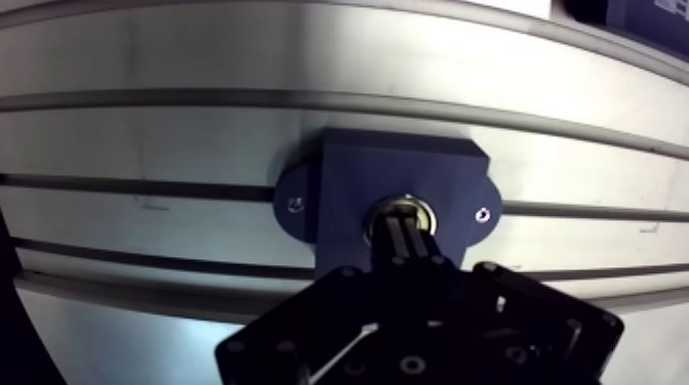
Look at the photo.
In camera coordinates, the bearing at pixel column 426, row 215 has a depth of 17.6 cm.
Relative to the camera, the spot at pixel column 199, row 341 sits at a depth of 23.3 cm.
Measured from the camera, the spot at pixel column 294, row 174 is 18.5 cm away.
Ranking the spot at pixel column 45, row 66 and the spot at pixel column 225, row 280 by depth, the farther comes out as the spot at pixel column 225, row 280.
